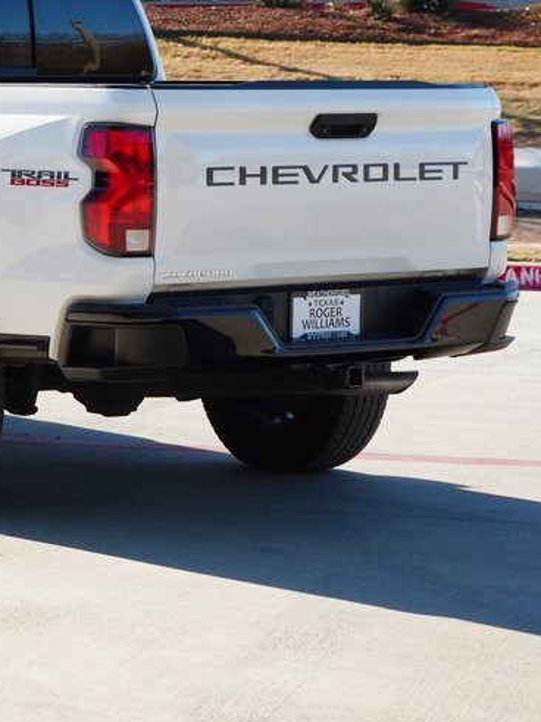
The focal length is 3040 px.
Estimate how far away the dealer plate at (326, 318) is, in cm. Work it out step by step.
Endpoints: (290, 314), (361, 314)
Real size ≈ 21.9 cm
Size in pixels = 361 - 290 = 71 px
Distance = focal length * real size / size in pixels = 3040 * 21.9 / 71 = 937.7 cm
